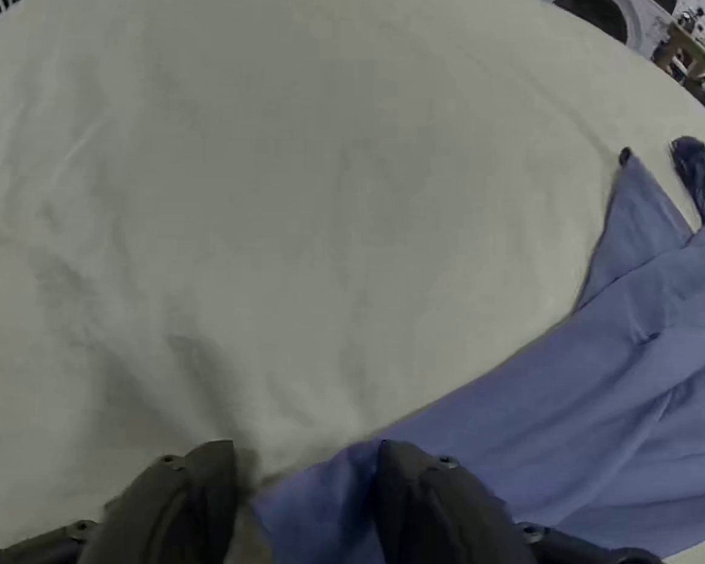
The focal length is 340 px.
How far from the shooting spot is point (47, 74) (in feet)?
0.557

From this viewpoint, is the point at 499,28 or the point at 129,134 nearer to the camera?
the point at 129,134

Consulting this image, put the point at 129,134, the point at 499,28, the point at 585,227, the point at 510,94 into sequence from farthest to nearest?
1. the point at 499,28
2. the point at 510,94
3. the point at 585,227
4. the point at 129,134

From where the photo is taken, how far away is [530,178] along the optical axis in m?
0.189

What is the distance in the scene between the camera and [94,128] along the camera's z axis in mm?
152

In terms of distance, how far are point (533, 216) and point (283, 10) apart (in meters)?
0.262

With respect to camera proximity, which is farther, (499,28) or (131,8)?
(499,28)

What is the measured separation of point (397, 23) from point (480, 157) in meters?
0.177

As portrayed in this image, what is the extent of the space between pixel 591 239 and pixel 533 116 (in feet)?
0.345

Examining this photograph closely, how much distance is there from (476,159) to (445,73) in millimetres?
92

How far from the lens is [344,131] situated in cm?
17.4

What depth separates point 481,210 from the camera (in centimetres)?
17.0

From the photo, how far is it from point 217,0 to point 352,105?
0.213 metres

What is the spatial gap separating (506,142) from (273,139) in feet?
0.474

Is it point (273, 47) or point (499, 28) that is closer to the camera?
point (273, 47)

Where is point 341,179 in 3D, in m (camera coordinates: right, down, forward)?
(-0.004, -0.049, 0.161)

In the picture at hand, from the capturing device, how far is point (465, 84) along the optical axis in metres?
0.222

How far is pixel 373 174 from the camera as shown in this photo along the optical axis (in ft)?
0.544

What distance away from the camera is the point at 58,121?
0.151m

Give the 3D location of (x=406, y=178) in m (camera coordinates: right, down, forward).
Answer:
(0.028, -0.052, 0.169)

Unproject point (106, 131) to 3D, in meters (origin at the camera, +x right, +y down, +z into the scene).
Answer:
(-0.138, -0.089, 0.152)

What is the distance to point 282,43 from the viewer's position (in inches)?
8.18

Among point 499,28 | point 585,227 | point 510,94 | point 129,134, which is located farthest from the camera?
point 499,28
